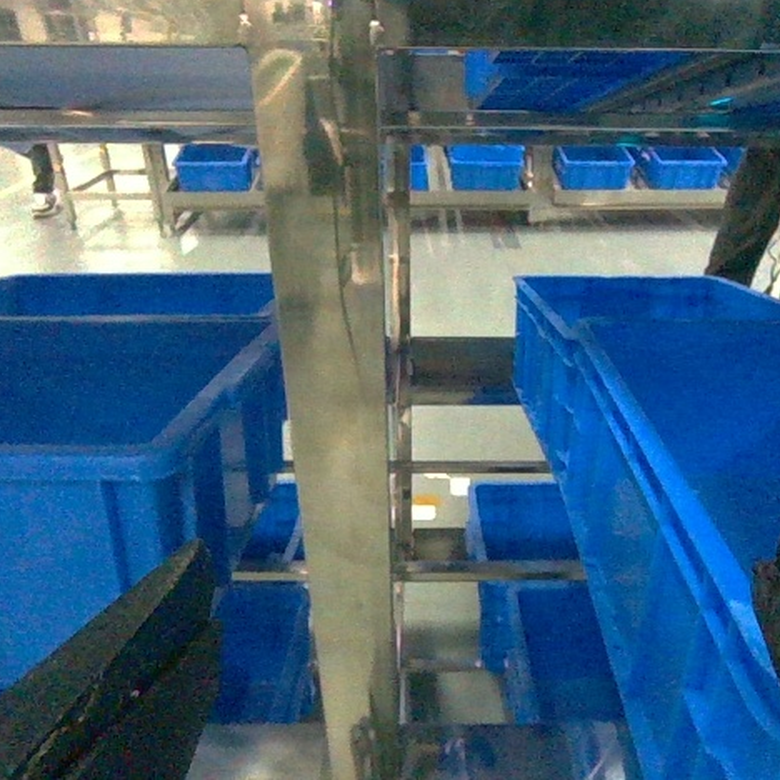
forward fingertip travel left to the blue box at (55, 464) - 220 millimeters
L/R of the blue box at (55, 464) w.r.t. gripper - left
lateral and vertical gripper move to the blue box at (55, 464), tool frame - left by 212 millimeters, then down by 146 millimeters
